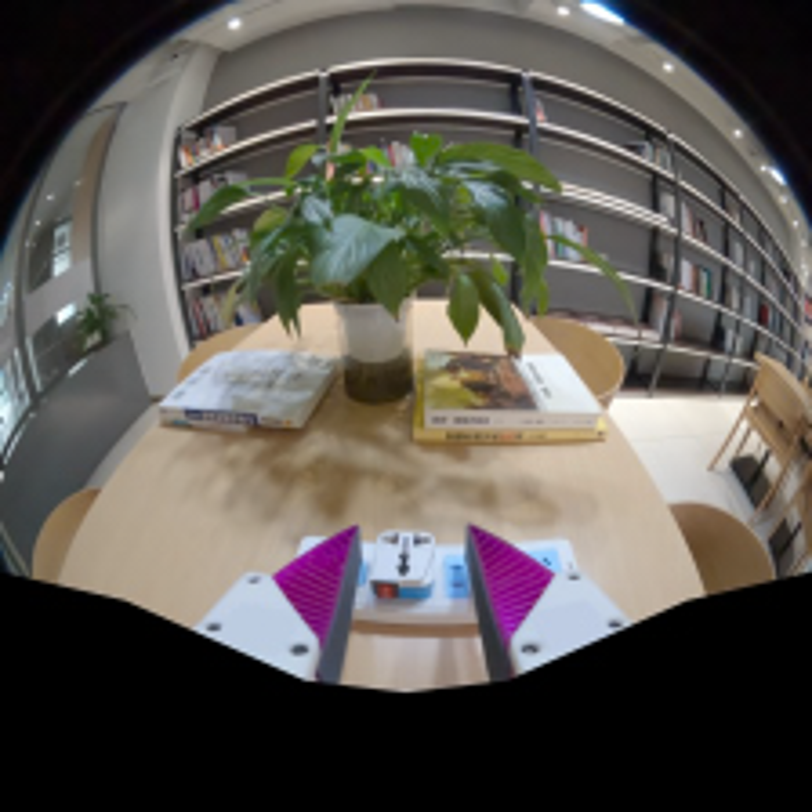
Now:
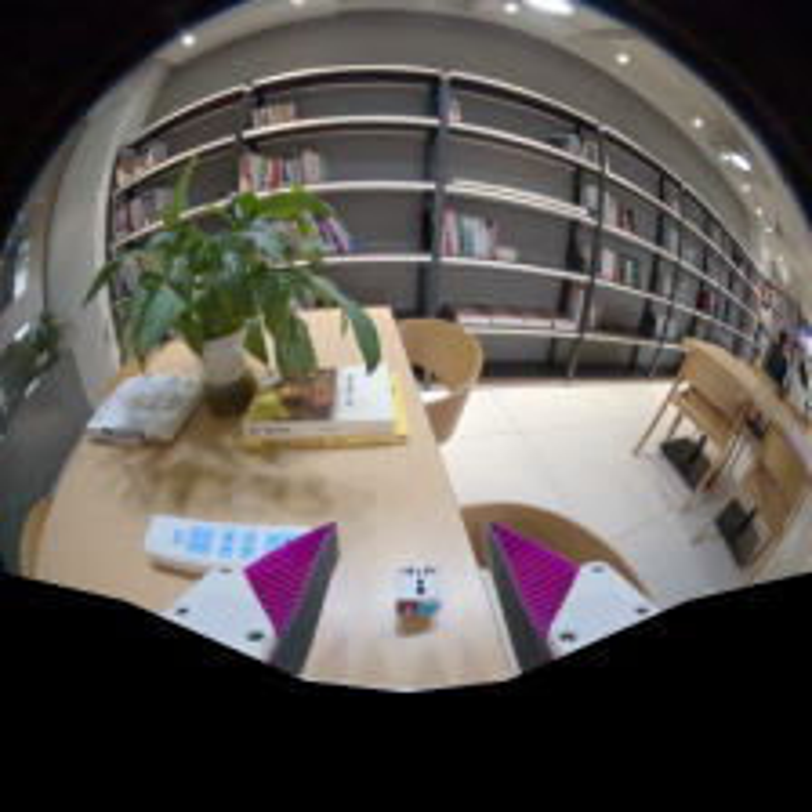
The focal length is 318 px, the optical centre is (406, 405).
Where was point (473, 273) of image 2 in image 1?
[564, 277]
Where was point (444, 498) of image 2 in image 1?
[654, 499]
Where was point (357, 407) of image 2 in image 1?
[556, 398]
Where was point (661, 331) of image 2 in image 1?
[730, 346]
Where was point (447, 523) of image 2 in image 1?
[664, 525]
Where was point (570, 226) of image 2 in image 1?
[652, 234]
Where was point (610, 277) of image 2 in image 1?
[688, 288]
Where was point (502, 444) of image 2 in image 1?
hidden
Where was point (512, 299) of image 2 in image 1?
[601, 305]
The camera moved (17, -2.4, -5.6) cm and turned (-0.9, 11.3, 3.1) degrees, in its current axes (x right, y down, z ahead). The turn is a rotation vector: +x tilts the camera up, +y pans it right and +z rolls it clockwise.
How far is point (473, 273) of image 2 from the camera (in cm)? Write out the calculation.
Same point in image 1: (564, 277)
Lens distortion: too large to triangulate
Estimated depth ≈ 192.4 cm
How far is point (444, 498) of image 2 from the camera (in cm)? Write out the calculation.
Same point in image 1: (654, 499)
Lens distortion: too large to triangulate
Estimated depth ≈ 34.6 cm
